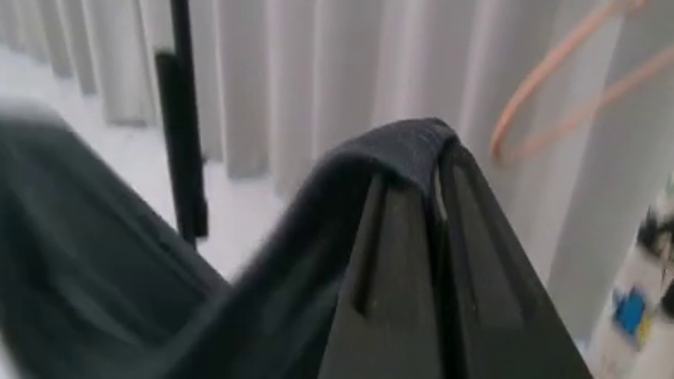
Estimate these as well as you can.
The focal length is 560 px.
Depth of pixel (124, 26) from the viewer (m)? 1.84 meters
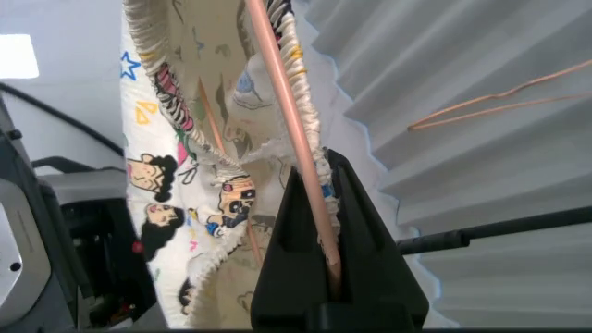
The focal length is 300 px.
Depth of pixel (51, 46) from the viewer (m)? 1.07 meters
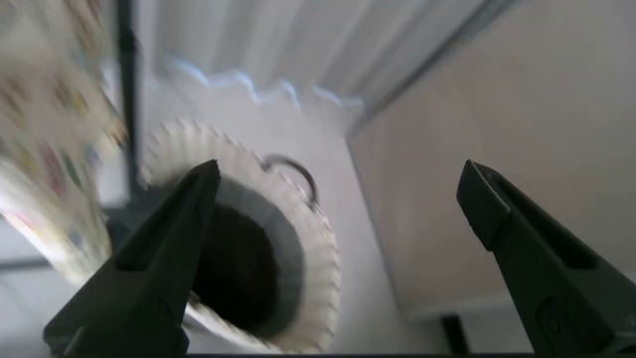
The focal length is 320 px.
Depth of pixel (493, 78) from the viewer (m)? 1.01 meters
